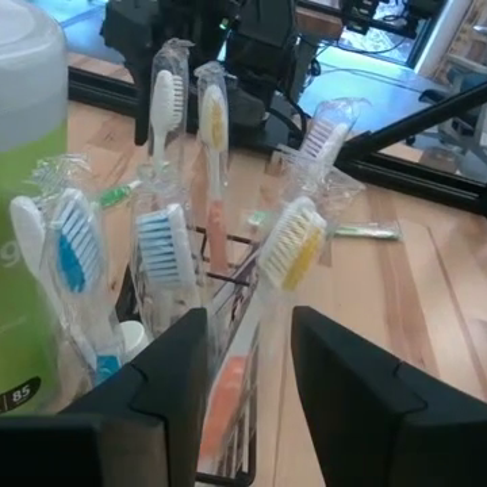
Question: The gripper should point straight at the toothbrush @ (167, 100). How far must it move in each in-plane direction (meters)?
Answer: 0.036 m left and 0.049 m up

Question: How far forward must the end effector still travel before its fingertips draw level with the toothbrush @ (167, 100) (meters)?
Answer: 0.149 m

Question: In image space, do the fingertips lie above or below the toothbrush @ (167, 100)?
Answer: below

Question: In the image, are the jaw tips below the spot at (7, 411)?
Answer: no

